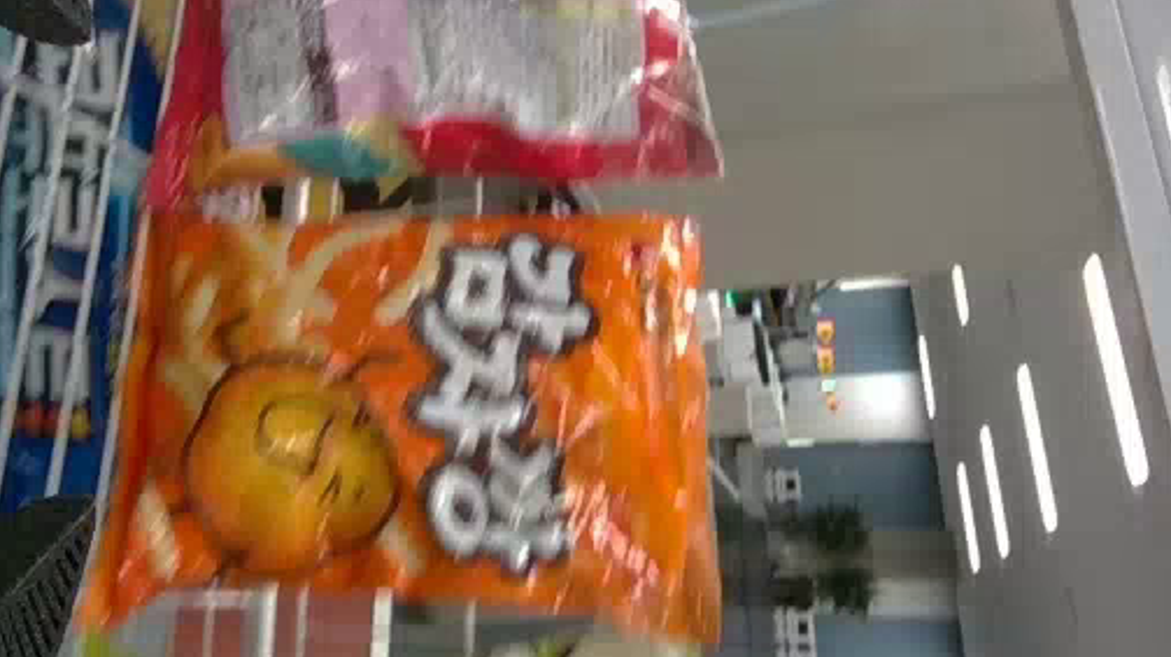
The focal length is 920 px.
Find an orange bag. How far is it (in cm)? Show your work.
Location: (415, 408)
Opposite edges: (125, 409), (704, 431)
Apparent size = sqrt((704 - 125)^2 + (431 - 409)^2) = 579 px
True size ≈ 21.6 cm
Distance = focal length * true size / apparent size = 920 * 21.6 / 579 = 34.3 cm
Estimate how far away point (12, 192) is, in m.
0.37
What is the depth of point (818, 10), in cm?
152.7
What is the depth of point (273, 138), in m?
0.36
